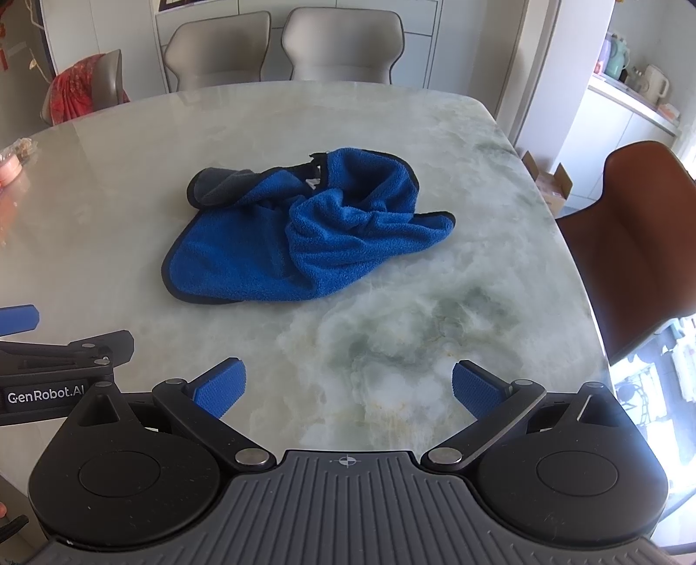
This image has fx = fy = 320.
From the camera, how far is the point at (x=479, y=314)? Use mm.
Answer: 319
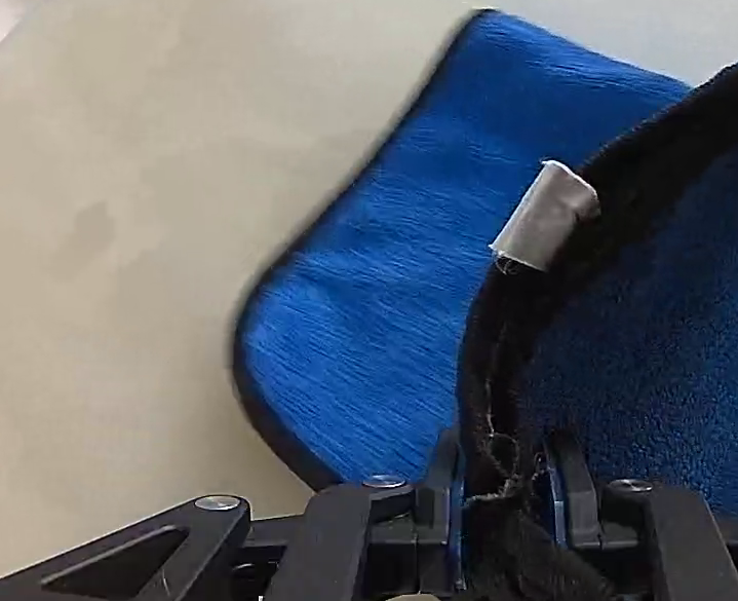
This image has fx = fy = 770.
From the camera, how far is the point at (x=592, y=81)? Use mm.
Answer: 256
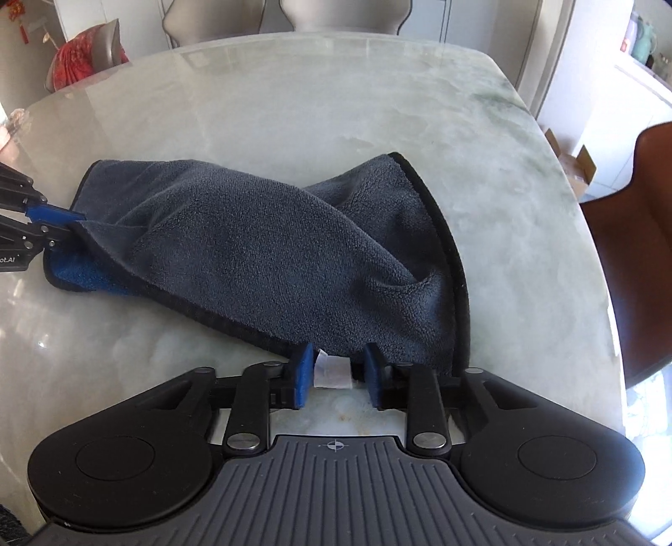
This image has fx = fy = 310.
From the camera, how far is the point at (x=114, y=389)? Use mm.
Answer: 161
